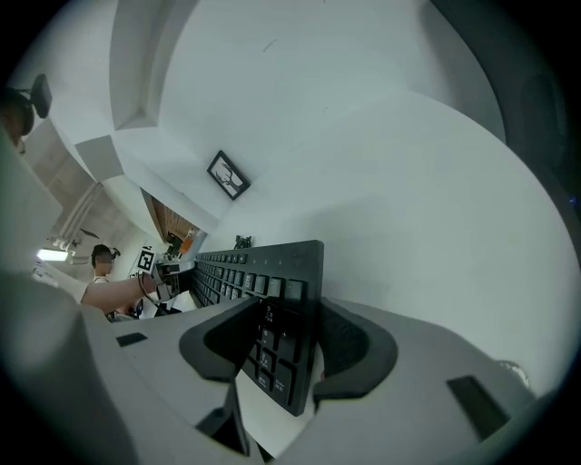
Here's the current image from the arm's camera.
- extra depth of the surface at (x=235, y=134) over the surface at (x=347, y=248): 0.30 m.
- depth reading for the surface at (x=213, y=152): 0.51 m.
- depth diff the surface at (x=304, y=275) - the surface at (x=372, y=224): -0.02 m.
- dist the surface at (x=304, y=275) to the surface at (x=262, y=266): 0.04 m.
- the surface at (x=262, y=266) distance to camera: 0.12 m.
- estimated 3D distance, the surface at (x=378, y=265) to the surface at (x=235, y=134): 0.57 m.
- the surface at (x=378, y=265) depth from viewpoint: 0.10 m.
